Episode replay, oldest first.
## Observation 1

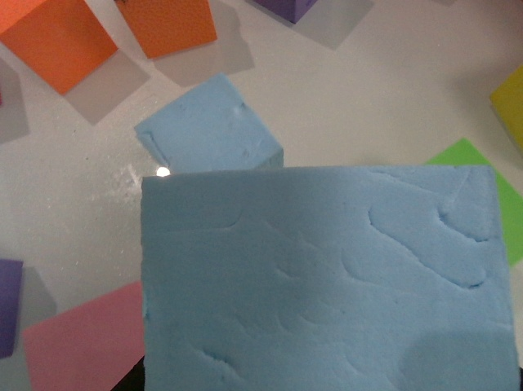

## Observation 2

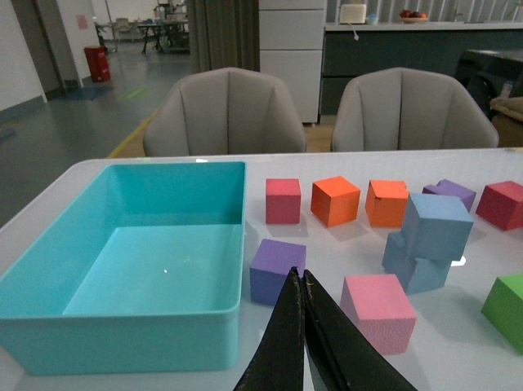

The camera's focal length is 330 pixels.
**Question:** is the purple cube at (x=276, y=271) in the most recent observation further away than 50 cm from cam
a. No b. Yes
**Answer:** a.

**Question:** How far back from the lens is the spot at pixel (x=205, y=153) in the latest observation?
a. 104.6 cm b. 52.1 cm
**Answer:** a.

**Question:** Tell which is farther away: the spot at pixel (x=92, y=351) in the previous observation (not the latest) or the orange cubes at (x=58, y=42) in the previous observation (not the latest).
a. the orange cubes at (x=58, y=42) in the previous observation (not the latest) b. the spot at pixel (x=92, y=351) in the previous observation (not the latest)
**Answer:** a.

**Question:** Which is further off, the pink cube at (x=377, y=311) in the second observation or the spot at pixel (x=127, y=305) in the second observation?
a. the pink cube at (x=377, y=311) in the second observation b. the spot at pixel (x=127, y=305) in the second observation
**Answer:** b.

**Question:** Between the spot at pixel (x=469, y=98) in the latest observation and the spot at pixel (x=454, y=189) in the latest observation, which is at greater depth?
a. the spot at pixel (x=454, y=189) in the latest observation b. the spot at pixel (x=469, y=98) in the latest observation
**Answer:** b.

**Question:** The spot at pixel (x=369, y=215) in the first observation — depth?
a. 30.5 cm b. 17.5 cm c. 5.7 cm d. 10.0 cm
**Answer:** c.

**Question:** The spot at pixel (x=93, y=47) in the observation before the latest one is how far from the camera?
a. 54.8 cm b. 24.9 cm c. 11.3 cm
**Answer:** b.

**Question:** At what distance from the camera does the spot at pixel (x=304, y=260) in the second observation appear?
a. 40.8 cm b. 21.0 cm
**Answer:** a.

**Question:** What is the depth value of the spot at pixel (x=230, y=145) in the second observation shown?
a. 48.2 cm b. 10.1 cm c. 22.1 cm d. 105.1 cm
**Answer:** d.

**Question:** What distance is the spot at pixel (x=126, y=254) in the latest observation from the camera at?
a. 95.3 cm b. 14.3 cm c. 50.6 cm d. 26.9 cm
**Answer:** c.

